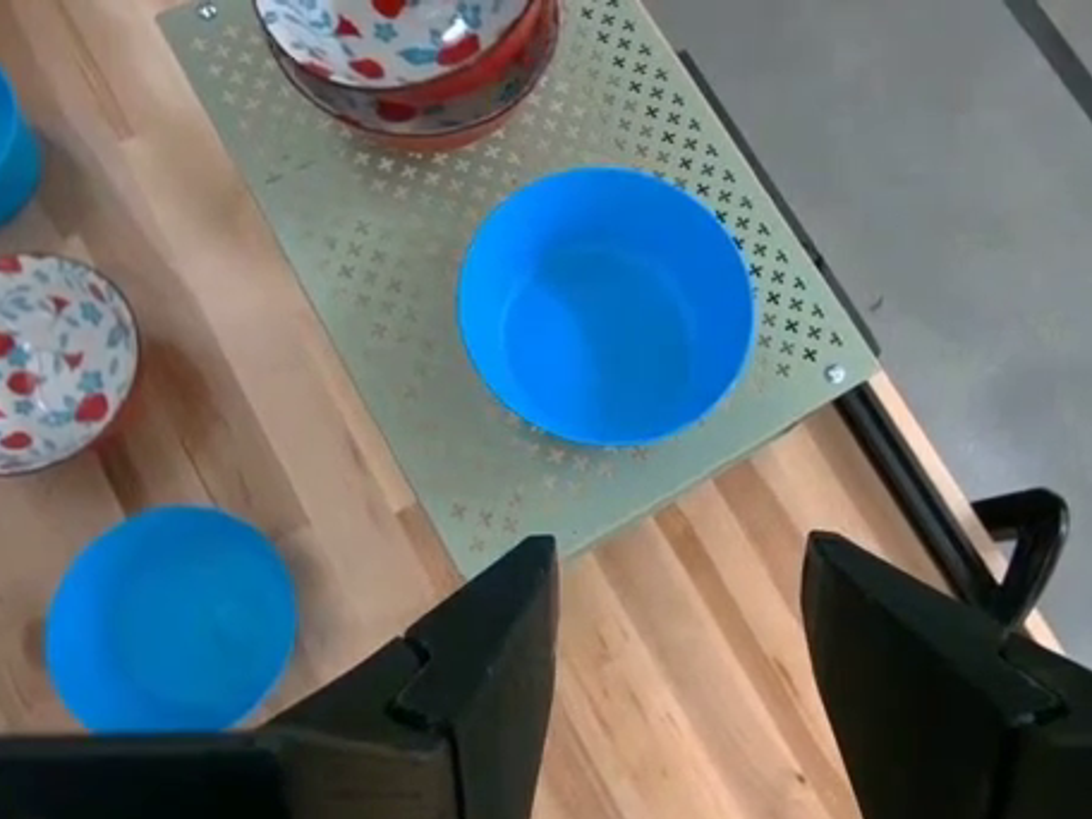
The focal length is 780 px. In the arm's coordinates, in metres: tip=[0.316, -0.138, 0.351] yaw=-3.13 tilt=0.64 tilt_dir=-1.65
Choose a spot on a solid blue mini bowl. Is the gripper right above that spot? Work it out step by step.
Solid blue mini bowl: pixel (173, 619)
Spot straight below the gripper: (585, 628)
Error right in the image ≈ -0.229 m
Error up in the image ≈ 0.001 m
Image right, in the arm's axes = (cos(yaw), sin(yaw)) = (cos(-3.13), sin(-3.13)) = (-1.000, -0.012)
Image up, in the arm's axes = (-sin(yaw), cos(yaw)) = (0.012, -1.000)
Move = error right · image right + error up · image up = -0.229 · (-1.000, -0.012) + 0.001 · (0.012, -1.000) = (0.229, 0.002) m
New position = tip + move = (0.316, -0.138) + (0.229, 0.002) = (0.545, -0.136) m
Length of the move = √(0.229² + 0.002²) = 0.229 m
Lined up (within 0.02 m)? 0.229 ≥ 0.02, so no
